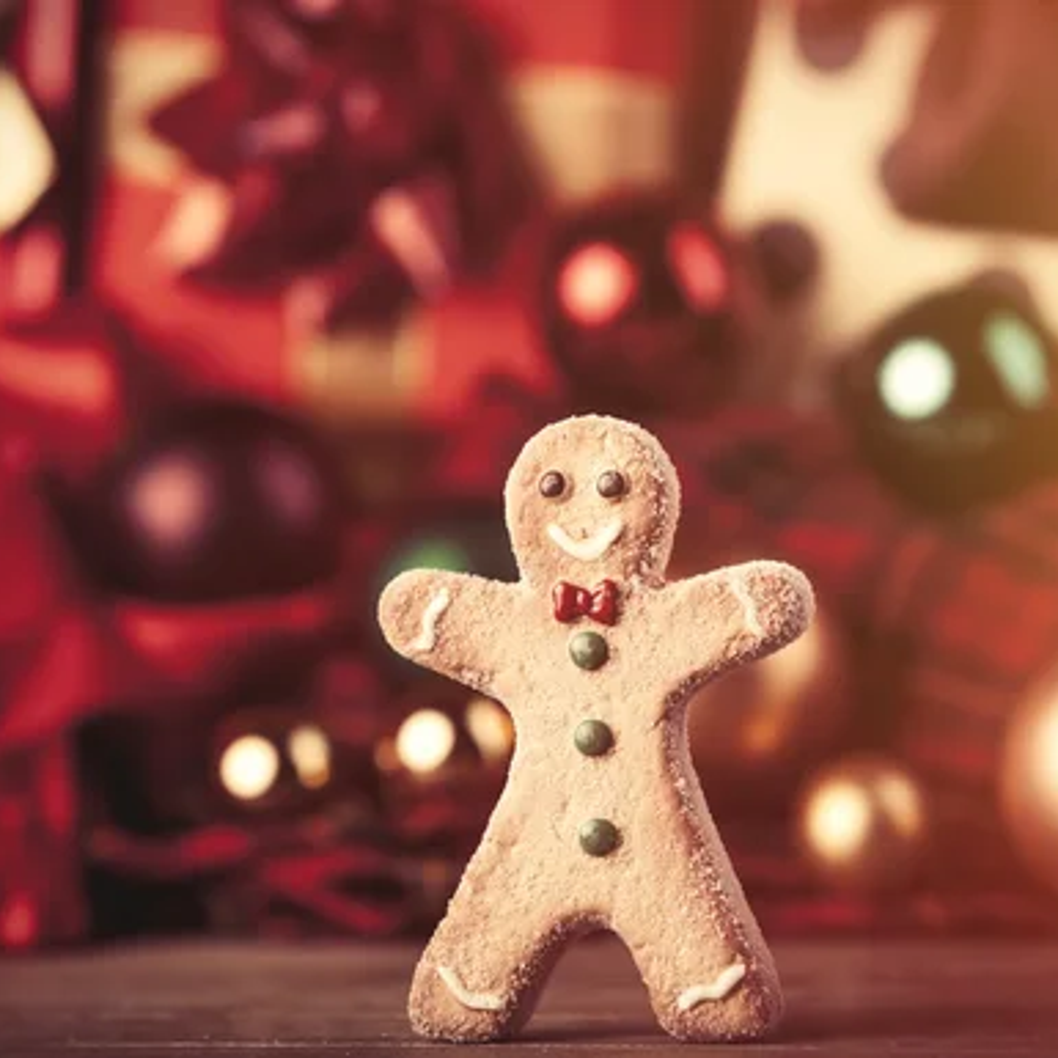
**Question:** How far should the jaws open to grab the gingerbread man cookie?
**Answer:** 0.064 m.

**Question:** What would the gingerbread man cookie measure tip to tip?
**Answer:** 0.100 m.

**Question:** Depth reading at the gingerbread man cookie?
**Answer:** 0.511 m.

